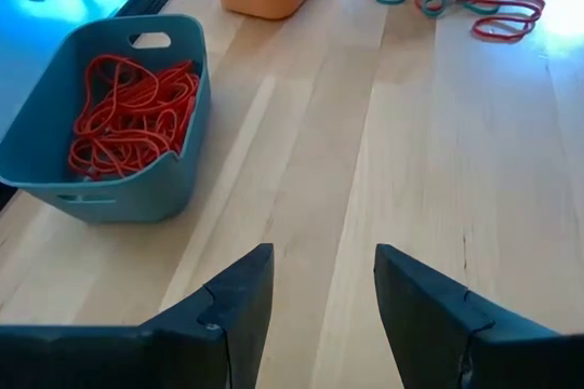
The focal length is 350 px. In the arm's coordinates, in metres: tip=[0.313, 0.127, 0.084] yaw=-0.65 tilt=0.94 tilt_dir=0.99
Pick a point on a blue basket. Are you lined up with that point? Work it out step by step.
Blue basket: at (143, 198)
Going straight down, the gripper lands at: (330, 332)
Error right in the picture: about -0.103 m
Error up in the picture: about 0.068 m
Picture right, in the arm's axes = (cos(yaw), sin(yaw)) = (cos(-0.65), sin(-0.65)) = (0.796, -0.605)
Picture up, in the arm's axes = (-sin(yaw), cos(yaw)) = (0.605, 0.796)
Move = error right * picture right + error up * picture up = -0.103 * (0.796, -0.605) + 0.068 * (0.605, 0.796) = (-0.041, 0.116) m
Goal = tip + move = (0.313, 0.127) + (-0.041, 0.116) = (0.272, 0.243) m
Length of the move = sqrt((-0.041)^2 + 0.116^2) = 0.123 m
Lined up (within 0.02 m)? 0.123 >= 0.02, so no
